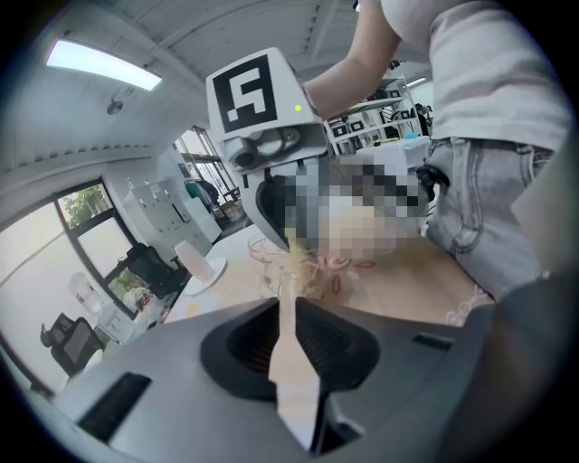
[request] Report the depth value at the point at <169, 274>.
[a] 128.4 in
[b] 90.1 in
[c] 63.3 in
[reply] [c] 63.3 in
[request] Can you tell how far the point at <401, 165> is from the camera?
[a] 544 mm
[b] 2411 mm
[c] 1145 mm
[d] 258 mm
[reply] [c] 1145 mm
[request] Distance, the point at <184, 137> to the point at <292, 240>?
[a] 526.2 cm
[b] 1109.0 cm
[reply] [a] 526.2 cm
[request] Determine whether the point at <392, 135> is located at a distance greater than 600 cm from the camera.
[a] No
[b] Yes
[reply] [a] No
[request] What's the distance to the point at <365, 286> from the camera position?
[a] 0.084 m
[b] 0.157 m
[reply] [b] 0.157 m
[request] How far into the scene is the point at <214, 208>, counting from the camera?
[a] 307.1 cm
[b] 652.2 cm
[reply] [a] 307.1 cm
